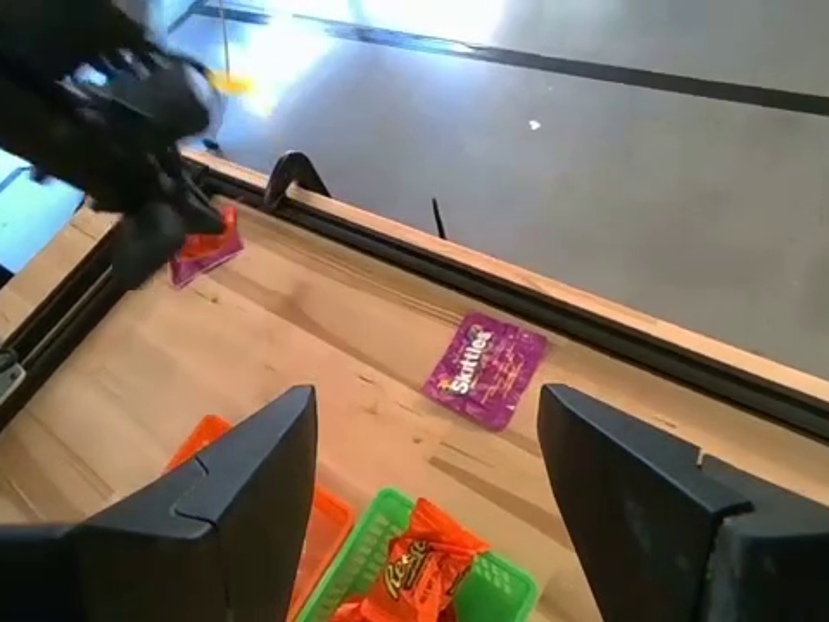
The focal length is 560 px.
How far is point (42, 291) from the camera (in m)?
0.657
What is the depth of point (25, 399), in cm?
57.7
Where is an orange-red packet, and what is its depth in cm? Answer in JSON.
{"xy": [434, 552], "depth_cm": 33.4}
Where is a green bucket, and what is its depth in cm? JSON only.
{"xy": [496, 596], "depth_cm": 34.0}
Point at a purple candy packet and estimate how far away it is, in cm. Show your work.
Pixel: (480, 377)
Edges: (461, 414), (507, 323)
Apparent span = sqrt((507 - 461)**2 + (414 - 323)**2) = 102 px
Physical span ~ 8.4 cm
Distance from the camera = focal length * physical span / apparent span = 560 * 8.4 / 102 = 46.1 cm
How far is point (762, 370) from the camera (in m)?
0.380
